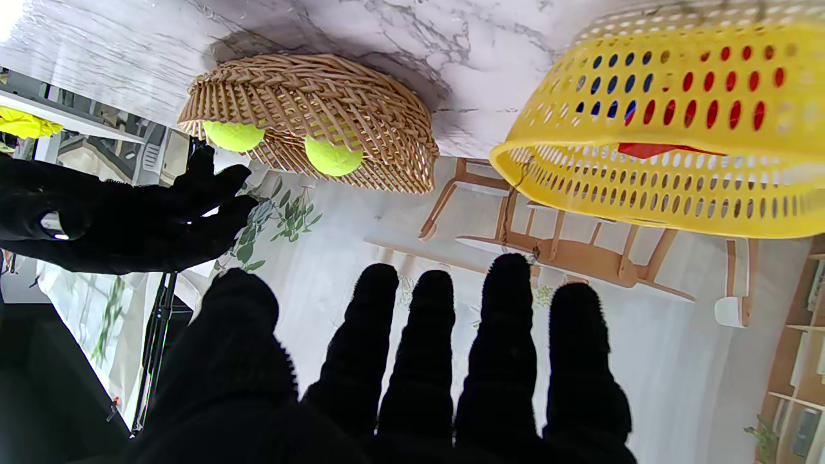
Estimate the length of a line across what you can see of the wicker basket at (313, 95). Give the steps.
True span ≈ 23.9 cm
Edges: (191, 86), (434, 141)
Span in pixels = √((434 - 191)² + (141 - 86)²) = 249 px
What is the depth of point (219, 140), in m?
0.393
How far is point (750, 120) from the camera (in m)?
0.123
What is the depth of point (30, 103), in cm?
119.1
